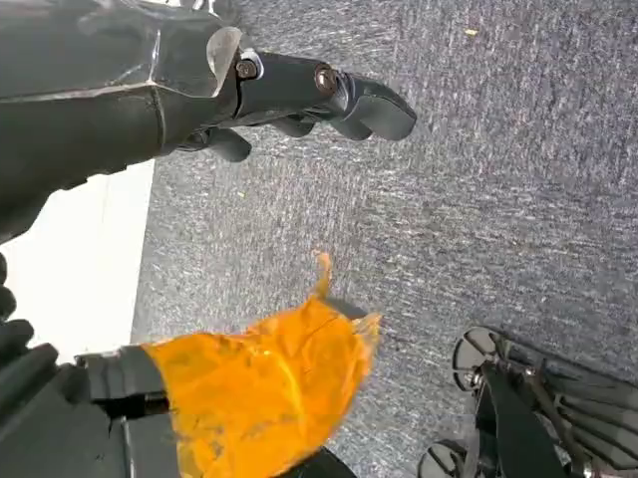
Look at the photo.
So is the surface at column 587, row 242 further from the camera than 30 in, would you say? Reply YES or NO.
=> NO.
Now determine: the surface at column 605, row 50 or the surface at column 306, row 239, which is farther from the camera?
=> The surface at column 306, row 239.
Estimate the camera's range to the surface at column 532, row 149. Round it.
=> About 19 in.
The surface at column 578, row 204 and the surface at column 605, row 50: distance? Round it.
=> About 6 in.
Find the depth of the surface at column 578, row 204. Round it.
=> About 18 in.
